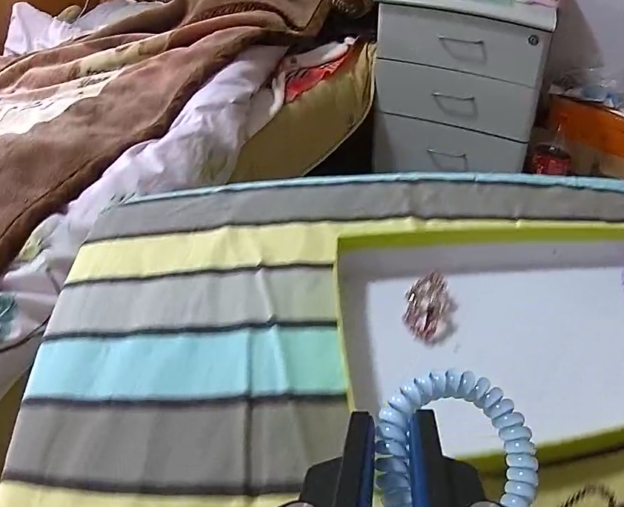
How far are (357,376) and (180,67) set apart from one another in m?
0.761

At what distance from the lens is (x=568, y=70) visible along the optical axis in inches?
45.71

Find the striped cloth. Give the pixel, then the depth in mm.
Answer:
(174, 376), 247 mm

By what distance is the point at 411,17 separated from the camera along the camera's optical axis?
90.5cm

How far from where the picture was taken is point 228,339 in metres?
0.265

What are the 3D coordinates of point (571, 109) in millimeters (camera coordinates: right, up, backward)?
(675, 412, -1044)

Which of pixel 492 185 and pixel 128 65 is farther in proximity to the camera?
pixel 128 65

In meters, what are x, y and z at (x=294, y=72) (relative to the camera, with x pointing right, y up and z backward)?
(-0.048, 0.390, -0.932)

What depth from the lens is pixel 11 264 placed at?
43.4cm

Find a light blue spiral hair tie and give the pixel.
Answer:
[493,413]

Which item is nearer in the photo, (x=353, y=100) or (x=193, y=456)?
(x=193, y=456)

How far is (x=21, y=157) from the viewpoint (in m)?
0.579

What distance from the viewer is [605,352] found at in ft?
0.767

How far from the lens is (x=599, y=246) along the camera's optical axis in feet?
0.946

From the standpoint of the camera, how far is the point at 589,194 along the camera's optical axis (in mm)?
375

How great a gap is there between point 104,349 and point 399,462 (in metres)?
0.219

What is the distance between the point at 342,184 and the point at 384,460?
0.979ft

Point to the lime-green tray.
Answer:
(574, 442)

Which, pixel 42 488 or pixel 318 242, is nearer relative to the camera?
pixel 42 488

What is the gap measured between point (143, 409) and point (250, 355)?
70 millimetres
